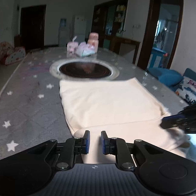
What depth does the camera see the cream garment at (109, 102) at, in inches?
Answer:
Around 11.6 inches
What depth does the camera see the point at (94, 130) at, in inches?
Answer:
Around 7.7 inches
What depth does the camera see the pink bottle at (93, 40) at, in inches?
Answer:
Around 29.0 inches
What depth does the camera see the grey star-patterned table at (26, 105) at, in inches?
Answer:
Around 9.8 inches
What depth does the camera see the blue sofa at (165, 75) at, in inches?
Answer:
Around 46.4 inches
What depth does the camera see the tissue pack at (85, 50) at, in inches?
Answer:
Around 26.0 inches
